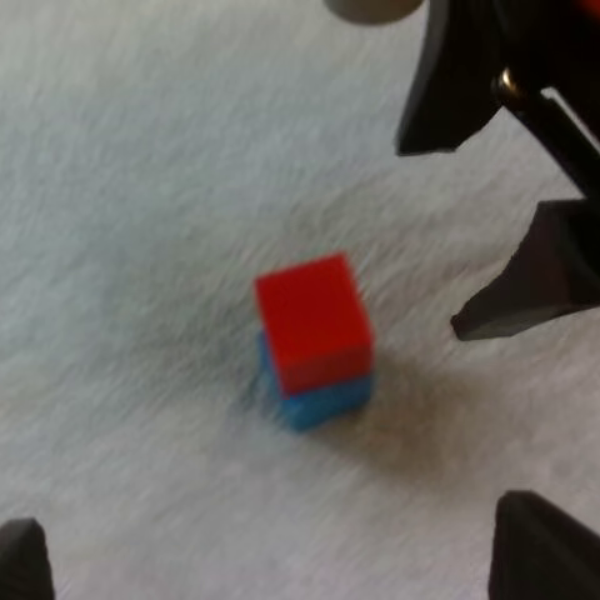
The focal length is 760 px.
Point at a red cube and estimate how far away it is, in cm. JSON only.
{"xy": [313, 323], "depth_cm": 31.3}
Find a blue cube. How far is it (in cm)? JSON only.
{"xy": [325, 396], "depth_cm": 33.6}
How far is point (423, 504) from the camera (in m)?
0.334
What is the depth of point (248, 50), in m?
0.443
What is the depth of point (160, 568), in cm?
33.1
